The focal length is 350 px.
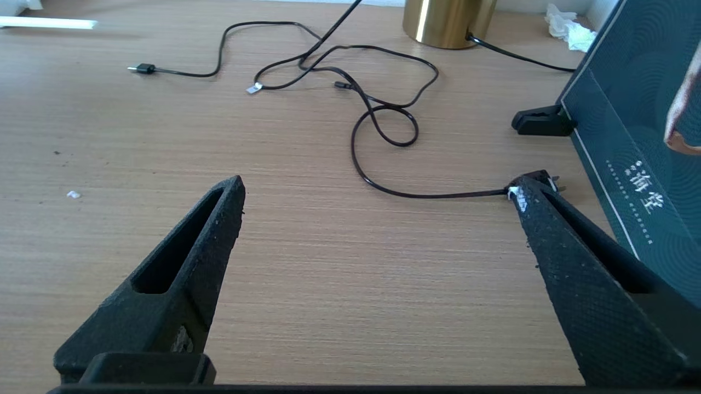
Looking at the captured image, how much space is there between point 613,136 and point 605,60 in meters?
0.078

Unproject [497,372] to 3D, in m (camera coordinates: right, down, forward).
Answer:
(0.105, 0.127, 0.250)

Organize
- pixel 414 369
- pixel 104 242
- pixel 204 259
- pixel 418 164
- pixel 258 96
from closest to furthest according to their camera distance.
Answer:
pixel 204 259 → pixel 414 369 → pixel 104 242 → pixel 418 164 → pixel 258 96

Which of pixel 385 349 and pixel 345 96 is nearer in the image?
pixel 385 349

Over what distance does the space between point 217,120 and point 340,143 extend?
139 millimetres

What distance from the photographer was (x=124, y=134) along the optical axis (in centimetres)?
37.6

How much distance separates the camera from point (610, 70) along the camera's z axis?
1.111ft

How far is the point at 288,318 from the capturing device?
0.267 m

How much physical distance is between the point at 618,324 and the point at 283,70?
1.442 feet

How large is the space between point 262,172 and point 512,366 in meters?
0.267

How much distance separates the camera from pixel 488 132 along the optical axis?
39.3 cm

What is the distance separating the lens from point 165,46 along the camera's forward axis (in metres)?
0.471

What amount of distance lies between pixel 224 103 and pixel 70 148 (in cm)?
15.9

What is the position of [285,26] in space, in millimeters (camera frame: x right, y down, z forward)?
(-92, -237, 507)

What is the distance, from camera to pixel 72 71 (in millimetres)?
434

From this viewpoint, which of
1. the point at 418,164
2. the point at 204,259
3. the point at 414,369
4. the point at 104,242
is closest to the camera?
the point at 204,259

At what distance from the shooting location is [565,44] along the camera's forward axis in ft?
1.638

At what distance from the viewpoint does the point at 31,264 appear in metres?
0.287

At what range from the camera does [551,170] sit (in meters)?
0.366

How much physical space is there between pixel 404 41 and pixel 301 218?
313 millimetres

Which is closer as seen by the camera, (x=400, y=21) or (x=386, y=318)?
(x=386, y=318)

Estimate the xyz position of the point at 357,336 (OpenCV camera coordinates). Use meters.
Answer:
(0.005, 0.105, 0.262)
